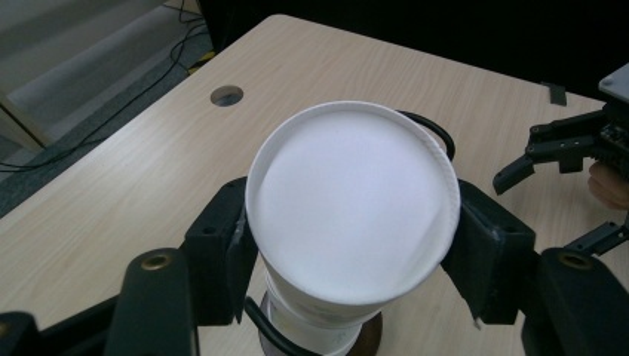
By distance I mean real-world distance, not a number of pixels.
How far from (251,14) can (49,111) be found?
39.65 inches

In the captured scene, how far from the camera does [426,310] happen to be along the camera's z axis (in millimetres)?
288

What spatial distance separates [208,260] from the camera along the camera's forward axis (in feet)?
0.23

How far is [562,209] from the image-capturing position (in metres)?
0.35

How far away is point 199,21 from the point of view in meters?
1.80

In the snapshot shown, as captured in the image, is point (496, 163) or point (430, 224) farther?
point (496, 163)

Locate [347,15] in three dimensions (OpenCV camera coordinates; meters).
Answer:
(0.091, -0.423, 0.835)

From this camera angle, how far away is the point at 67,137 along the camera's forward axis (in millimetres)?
1353

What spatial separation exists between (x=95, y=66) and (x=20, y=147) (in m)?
0.47

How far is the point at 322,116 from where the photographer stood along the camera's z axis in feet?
0.29

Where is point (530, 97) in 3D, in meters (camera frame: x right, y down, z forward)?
(0.315, -0.117, 0.462)

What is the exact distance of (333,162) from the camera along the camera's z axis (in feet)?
0.28

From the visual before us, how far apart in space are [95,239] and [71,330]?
0.33 m

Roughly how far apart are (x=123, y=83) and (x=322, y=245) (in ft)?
5.88

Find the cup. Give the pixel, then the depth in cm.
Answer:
[352,200], 8.2 cm

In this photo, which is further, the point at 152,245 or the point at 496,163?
the point at 496,163

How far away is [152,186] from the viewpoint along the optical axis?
37.7 centimetres

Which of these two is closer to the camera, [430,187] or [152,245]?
[430,187]
